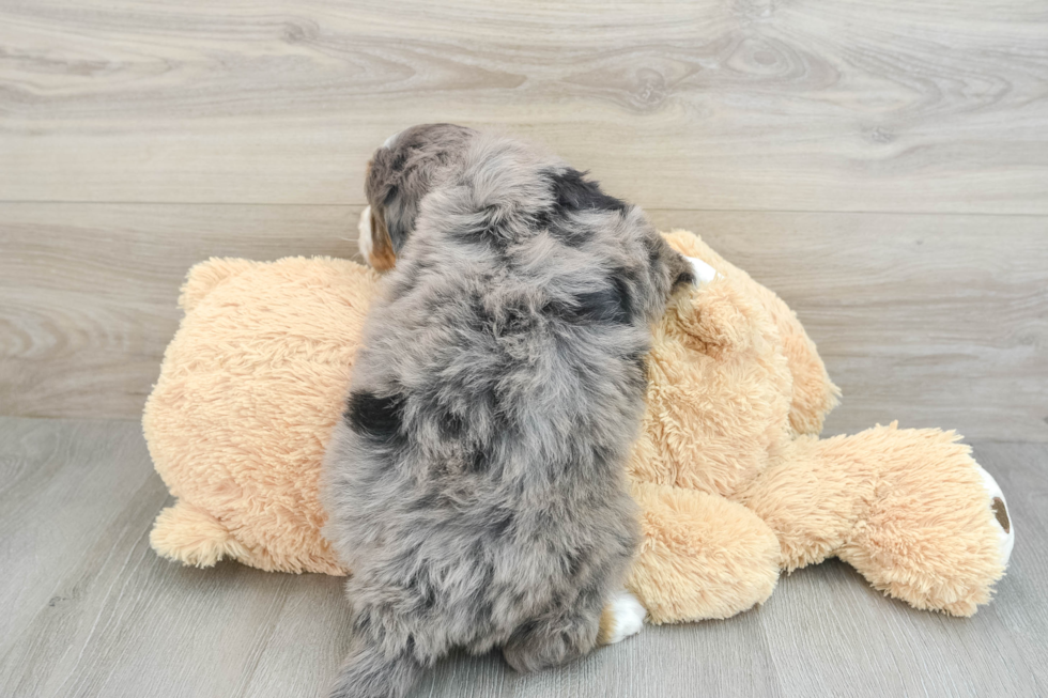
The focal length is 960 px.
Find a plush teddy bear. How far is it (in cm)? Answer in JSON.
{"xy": [682, 456], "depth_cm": 62.0}
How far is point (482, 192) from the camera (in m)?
0.544
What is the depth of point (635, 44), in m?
0.686
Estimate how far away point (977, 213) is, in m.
0.720
